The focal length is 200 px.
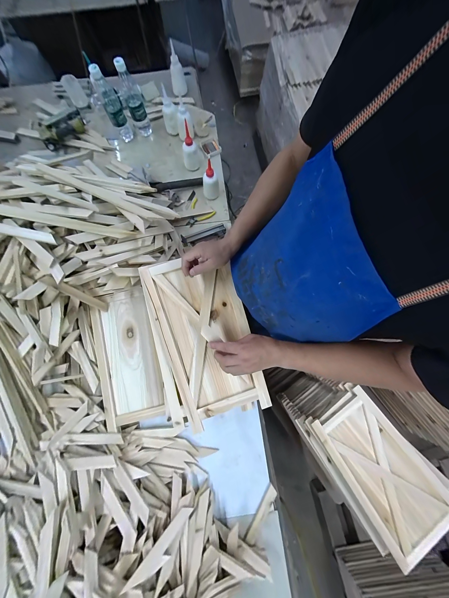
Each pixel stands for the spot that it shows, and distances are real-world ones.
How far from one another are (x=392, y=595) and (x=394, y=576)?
0.290 ft

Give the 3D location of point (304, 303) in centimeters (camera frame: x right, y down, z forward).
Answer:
(12.6, 0.7, 31.0)

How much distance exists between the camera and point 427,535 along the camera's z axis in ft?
1.918

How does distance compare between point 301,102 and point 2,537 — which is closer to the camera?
point 2,537

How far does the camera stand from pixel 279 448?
1400 mm

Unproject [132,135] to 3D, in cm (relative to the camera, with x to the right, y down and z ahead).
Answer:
(-40.3, -71.5, 85.4)

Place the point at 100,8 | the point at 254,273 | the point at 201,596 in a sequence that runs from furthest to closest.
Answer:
the point at 100,8
the point at 201,596
the point at 254,273

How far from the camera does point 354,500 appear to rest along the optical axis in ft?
2.063

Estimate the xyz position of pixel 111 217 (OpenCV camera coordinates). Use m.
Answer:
(-0.359, -0.259, 0.621)

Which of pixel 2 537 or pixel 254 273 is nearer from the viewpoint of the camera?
pixel 254 273

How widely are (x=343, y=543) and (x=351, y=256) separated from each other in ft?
5.429

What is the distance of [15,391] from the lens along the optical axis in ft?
1.986

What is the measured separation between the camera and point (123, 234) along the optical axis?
0.608 metres

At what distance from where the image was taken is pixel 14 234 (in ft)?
1.767

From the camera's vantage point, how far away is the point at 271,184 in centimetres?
42.3

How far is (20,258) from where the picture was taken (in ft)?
1.813

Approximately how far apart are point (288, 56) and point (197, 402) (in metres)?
1.718

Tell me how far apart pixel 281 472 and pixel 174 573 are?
3.530ft

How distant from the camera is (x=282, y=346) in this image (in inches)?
16.98

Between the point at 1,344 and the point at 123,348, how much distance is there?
13.43 inches

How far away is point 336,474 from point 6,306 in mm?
1156

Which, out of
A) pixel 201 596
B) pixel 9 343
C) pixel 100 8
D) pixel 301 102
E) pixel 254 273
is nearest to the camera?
pixel 254 273

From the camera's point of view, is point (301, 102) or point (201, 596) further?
point (301, 102)
